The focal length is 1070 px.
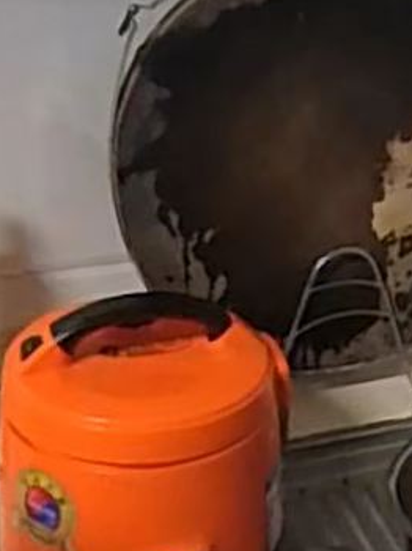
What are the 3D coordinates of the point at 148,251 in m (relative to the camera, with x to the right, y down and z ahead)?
(-0.047, -0.021, 0.908)

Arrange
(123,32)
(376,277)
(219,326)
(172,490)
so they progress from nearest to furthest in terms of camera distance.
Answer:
(172,490) < (219,326) < (123,32) < (376,277)

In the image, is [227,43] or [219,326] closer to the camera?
[219,326]

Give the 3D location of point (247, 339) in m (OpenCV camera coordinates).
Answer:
(0.029, 0.043, 0.749)

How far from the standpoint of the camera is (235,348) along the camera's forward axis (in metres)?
0.745

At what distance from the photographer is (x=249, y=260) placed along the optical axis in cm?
91.7

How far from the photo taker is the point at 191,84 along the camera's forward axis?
86.6cm

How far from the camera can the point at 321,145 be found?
90.2cm

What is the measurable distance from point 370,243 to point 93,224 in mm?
243

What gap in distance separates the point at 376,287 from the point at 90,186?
0.264 meters

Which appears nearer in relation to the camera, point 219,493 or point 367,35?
point 219,493

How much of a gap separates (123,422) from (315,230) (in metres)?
0.309

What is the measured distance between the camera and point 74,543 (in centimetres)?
70.2

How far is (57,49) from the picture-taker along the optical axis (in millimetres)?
974

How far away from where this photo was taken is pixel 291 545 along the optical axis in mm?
783

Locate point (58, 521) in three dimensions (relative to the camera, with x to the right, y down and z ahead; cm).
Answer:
(-8.9, 15.1, 70.0)

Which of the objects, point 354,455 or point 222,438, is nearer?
point 222,438

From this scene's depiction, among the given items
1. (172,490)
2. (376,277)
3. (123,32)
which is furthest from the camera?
(376,277)

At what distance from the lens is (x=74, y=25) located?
3.110ft

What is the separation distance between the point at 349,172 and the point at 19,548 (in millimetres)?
402

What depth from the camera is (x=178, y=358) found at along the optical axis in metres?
0.737

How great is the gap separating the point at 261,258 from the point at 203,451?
0.892ft

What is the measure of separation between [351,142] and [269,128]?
7.5 centimetres
